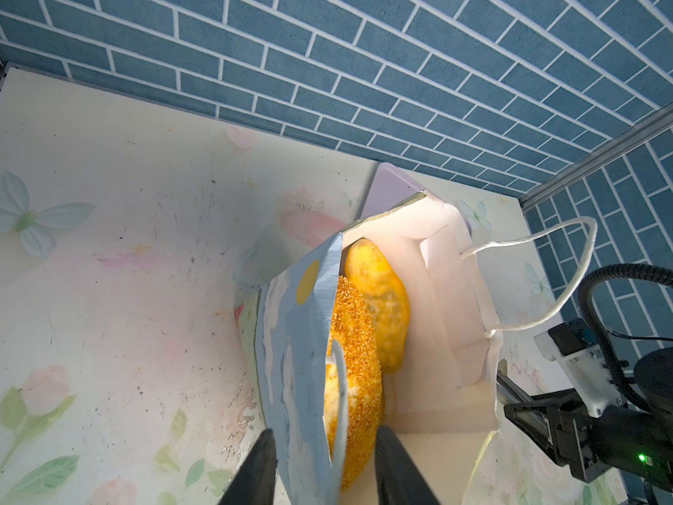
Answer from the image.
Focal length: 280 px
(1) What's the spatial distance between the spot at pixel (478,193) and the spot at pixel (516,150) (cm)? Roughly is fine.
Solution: About 12 cm, straight-line.
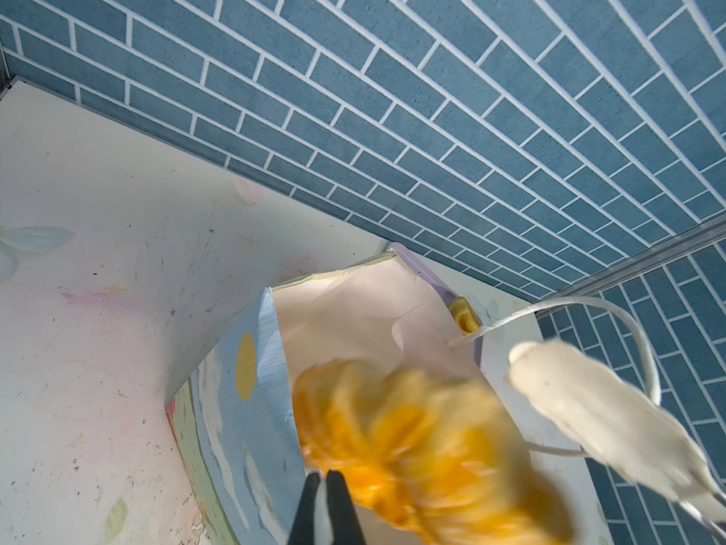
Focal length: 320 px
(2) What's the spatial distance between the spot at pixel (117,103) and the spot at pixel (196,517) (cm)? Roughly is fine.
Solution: About 51 cm, straight-line.
